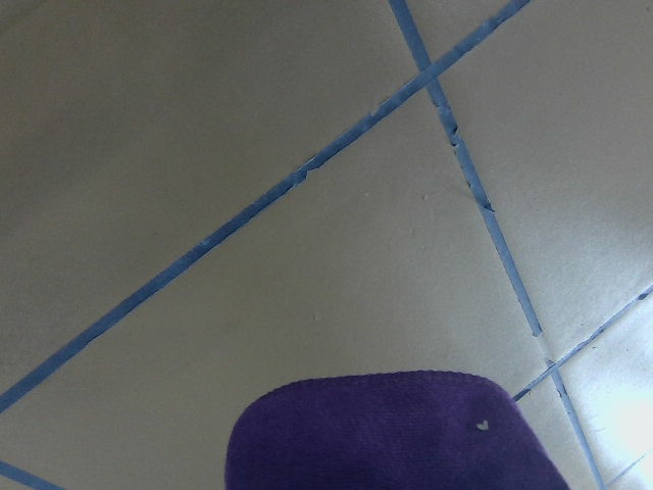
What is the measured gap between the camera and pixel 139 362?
333mm

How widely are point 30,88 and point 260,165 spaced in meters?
0.13

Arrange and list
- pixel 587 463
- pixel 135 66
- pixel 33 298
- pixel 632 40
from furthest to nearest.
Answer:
pixel 587 463
pixel 632 40
pixel 33 298
pixel 135 66

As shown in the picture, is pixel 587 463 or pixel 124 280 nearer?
pixel 124 280

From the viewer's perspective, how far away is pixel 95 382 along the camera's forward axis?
1.072 feet

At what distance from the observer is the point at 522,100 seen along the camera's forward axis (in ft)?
1.18

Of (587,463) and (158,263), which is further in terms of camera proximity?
(587,463)

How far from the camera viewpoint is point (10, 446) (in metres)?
0.32

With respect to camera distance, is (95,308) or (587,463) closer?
(95,308)

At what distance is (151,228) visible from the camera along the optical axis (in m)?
0.29

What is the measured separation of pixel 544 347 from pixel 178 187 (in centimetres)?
43.2

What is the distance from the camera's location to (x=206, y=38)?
0.26 meters

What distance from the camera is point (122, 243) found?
0.954 ft

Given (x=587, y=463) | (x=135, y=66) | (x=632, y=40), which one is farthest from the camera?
(x=587, y=463)

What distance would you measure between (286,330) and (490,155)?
8.29 inches

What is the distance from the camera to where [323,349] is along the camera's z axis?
0.40 metres

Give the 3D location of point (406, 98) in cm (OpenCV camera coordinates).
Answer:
(5.4, -10.1, 32.1)

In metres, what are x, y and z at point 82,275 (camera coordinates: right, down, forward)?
(-0.150, 0.017, 0.290)

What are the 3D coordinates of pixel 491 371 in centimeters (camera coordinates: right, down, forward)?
(17.5, 13.1, 50.6)

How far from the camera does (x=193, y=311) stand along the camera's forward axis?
1.088 ft

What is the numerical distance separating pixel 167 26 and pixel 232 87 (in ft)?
0.15

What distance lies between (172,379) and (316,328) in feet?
0.38

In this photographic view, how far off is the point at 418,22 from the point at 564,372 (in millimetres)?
454
